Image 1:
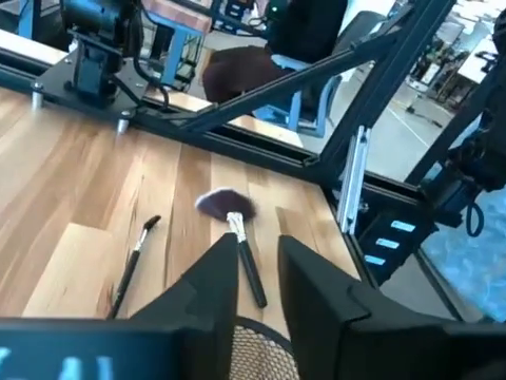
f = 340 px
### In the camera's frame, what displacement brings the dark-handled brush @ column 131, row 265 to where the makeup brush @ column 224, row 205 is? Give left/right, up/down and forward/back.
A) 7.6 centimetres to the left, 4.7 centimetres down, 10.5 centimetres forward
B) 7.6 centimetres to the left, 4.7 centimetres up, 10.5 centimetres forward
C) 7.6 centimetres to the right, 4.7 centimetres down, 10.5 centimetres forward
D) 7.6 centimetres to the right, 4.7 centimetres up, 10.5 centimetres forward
D

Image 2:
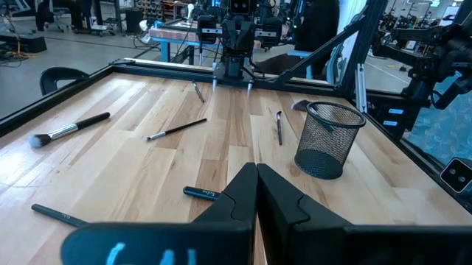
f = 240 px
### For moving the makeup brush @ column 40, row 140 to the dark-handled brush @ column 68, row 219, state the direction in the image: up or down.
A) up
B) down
B

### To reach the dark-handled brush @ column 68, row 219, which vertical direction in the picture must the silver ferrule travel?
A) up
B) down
B

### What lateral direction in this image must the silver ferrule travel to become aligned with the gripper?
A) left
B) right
B

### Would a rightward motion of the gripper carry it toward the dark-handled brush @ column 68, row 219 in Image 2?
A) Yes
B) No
B

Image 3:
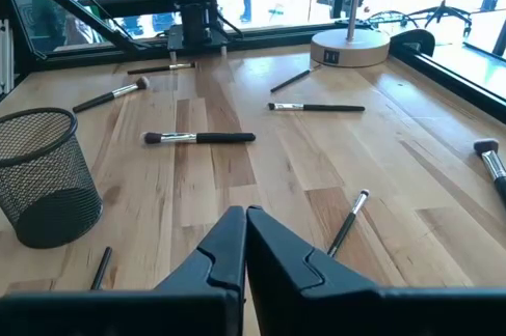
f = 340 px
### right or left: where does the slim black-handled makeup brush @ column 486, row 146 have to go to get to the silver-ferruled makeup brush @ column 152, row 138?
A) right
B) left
B

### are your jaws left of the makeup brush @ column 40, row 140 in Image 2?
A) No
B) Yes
A

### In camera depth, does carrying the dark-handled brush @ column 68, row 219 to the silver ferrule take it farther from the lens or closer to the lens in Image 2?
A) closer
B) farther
B

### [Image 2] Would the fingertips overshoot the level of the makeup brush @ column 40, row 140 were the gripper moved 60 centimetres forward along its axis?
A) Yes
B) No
A

